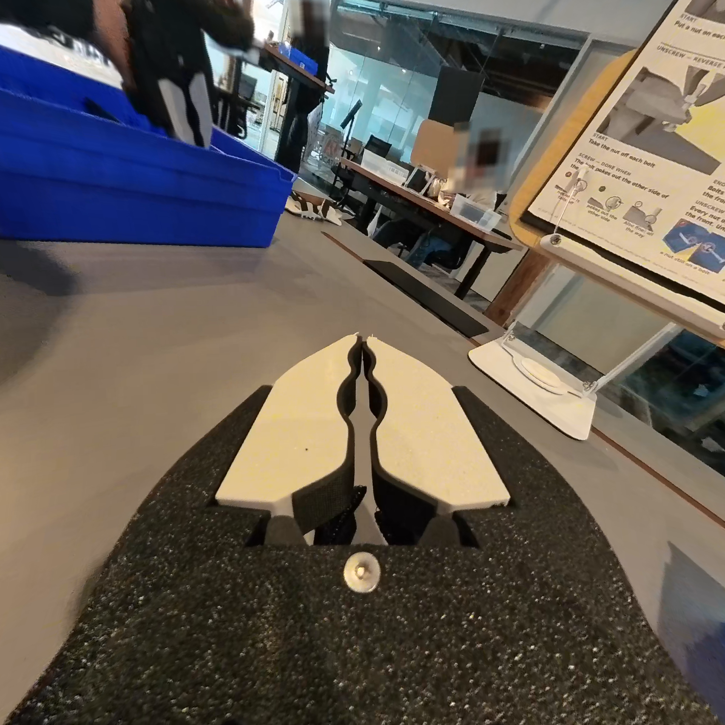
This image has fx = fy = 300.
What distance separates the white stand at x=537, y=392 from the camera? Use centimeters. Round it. 40
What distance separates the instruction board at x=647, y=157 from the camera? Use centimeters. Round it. 34
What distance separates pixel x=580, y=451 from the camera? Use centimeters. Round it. 33
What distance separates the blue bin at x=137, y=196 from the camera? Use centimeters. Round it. 28
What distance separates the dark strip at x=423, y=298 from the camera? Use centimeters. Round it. 55
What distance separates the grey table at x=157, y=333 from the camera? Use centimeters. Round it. 22
